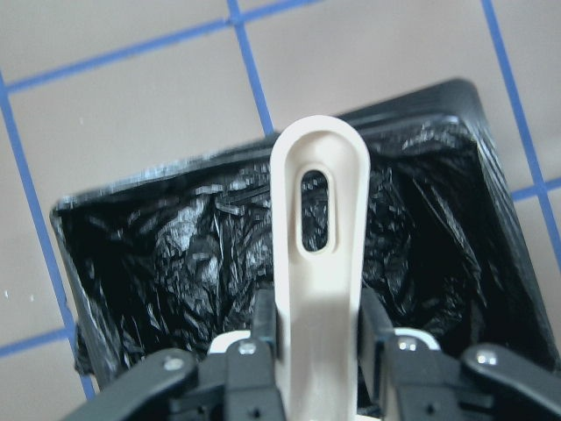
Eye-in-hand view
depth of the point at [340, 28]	0.394 m.
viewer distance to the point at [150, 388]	0.092 m.
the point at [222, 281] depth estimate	0.360 m.
